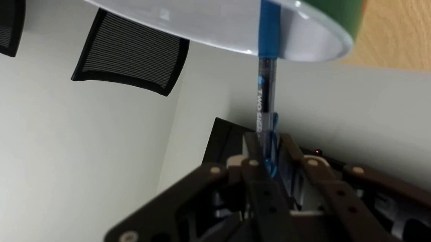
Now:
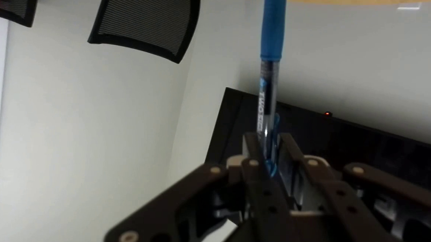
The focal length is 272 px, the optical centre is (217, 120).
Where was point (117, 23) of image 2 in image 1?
[103, 60]
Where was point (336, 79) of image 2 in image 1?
[326, 117]
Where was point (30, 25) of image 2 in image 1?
[13, 54]
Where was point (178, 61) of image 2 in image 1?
[166, 94]
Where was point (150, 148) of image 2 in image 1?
[136, 175]
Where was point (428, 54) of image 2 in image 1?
[416, 98]
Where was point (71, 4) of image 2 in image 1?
[59, 34]
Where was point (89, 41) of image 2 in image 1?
[72, 78]
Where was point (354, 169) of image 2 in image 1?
on the gripper
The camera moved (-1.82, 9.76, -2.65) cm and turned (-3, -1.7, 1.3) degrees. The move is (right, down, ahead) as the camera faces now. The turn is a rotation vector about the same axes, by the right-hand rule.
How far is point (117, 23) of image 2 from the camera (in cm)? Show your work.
In image 1: (103, 60)
Lens distortion: small
With the camera's turn undone = (103, 60) rotated by (3, 1.7, -1.3) degrees = (110, 48)
Disparity in y = 48 - 23 = 25 px
Pixels from centre = 48 - 120 = -72 px
Depth = (focal length * move down - pixels from centre * move ahead) / disparity = (272 * 9.76 - (-72) * (-2.65)) / 25 = (2654.72 - 190.8) / 25 = 2463.92 / 25 = 98.6 cm
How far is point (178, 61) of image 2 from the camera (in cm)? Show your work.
In image 1: (166, 94)
Lens distortion: small
With the camera's turn undone = (166, 94) rotated by (3, 1.7, -1.3) degrees = (173, 81)
Disparity in y = 81 - 61 = 20 px
Pixels from centre = 81 - 120 = -39 px
Depth = (focal length * move down - pixels from centre * move ahead) / disparity = (272 * 9.76 - (-39) * (-2.65)) / 20 = (2654.72 - 103.35) / 20 = 2551.37 / 20 = 127.6 cm
